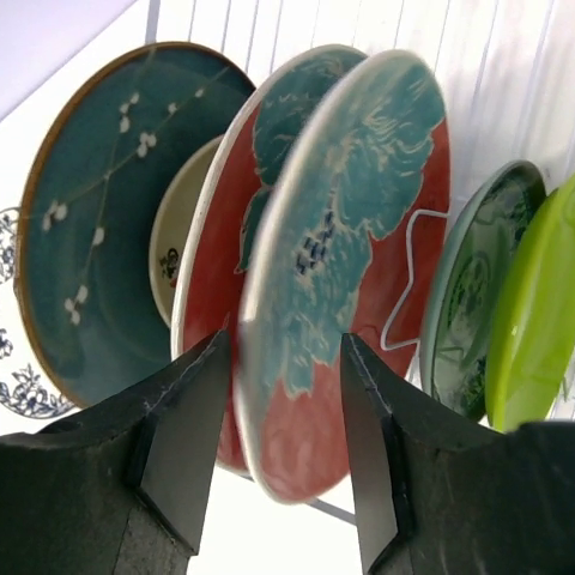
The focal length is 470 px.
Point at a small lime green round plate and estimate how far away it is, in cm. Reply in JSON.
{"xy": [548, 284], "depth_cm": 20.0}
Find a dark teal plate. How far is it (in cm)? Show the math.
Position in the image: (159, 102)
Edge pixels: (61, 391), (169, 43)
Apparent span = sqrt((169 - 61)^2 + (391 - 43)^2) = 364 px
Real span ≈ 17.3 cm
Distance from the camera = focal length * real span / apparent span = 470 * 17.3 / 364 = 22.3 cm
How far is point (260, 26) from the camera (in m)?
0.374
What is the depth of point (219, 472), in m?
0.422
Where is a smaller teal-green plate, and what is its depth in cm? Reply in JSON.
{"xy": [489, 228], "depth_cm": 22.2}
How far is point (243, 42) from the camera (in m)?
0.380
